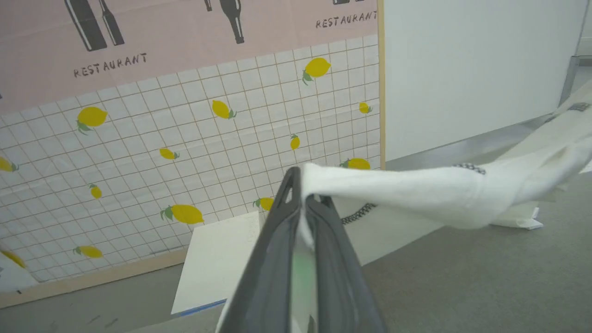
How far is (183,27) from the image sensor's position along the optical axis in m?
0.518

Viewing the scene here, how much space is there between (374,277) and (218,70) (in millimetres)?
556

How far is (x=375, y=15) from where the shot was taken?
1.951ft

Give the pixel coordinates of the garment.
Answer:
(416,194)

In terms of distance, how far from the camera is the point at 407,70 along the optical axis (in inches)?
34.02

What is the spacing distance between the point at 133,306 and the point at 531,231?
0.994 metres

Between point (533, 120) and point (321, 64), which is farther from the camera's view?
point (533, 120)

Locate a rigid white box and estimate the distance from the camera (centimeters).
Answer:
(217,259), 62.0 centimeters

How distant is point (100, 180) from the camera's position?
622 millimetres

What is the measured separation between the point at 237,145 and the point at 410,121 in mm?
738

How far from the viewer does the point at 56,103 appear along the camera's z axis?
20.53 inches

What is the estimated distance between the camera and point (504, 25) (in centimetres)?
87.1

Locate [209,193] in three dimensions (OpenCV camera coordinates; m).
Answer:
(-0.266, 0.110, 0.710)

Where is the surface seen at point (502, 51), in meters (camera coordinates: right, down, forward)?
(0.890, -0.454, 0.916)

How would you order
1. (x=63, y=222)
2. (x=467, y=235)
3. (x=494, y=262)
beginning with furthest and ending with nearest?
(x=63, y=222) → (x=467, y=235) → (x=494, y=262)

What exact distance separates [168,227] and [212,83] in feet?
1.614

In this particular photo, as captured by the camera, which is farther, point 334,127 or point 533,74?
point 533,74

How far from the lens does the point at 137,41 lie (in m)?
0.509

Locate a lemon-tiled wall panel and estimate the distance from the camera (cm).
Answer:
(185, 139), 62.6 cm

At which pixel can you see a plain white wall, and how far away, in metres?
[471, 69], 0.921 metres

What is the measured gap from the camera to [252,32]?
0.554 m
